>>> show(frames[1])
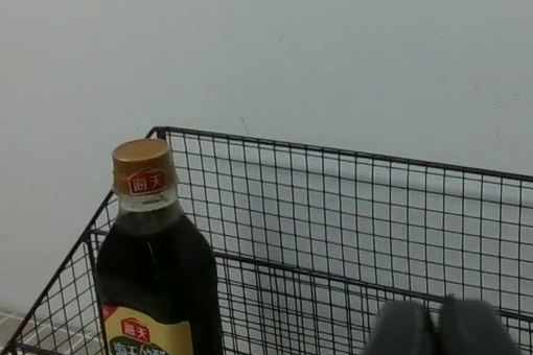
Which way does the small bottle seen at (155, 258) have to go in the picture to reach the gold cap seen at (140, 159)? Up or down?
Up.
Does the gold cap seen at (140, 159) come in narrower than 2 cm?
No.
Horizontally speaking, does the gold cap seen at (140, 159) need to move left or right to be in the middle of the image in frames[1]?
Right.
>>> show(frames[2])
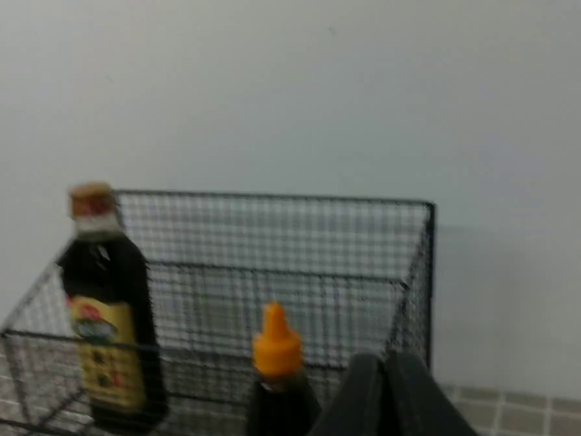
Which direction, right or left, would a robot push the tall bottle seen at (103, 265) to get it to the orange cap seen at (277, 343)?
Right.
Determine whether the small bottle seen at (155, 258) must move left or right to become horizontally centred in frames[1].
Right.
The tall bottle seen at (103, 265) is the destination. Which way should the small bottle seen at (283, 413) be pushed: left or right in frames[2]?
Left.
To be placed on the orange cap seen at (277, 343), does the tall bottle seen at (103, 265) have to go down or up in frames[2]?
Down.
